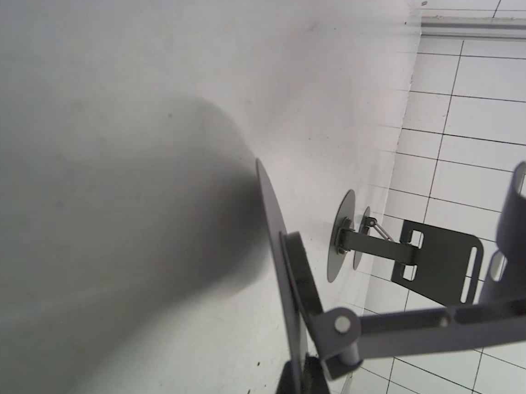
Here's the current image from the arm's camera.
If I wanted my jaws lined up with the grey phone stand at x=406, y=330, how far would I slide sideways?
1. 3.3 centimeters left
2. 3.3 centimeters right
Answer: 2
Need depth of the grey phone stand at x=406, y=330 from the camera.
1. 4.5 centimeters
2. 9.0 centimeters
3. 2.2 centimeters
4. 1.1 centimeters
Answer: 2
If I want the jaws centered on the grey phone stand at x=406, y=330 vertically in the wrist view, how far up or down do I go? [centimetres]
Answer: 1.5 centimeters up.
